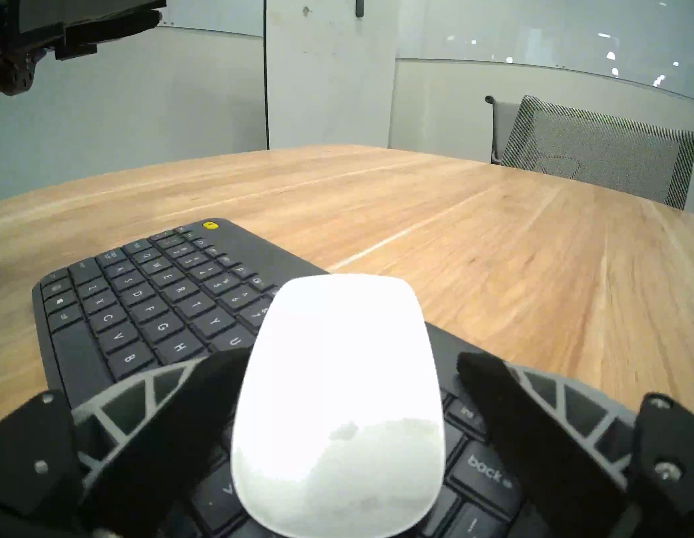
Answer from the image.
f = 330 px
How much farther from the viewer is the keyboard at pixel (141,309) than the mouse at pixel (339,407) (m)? 0.064 m
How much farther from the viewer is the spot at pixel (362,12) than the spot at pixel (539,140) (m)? 1.262 m
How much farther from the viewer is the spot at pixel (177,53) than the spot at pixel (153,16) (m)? 1.340 m
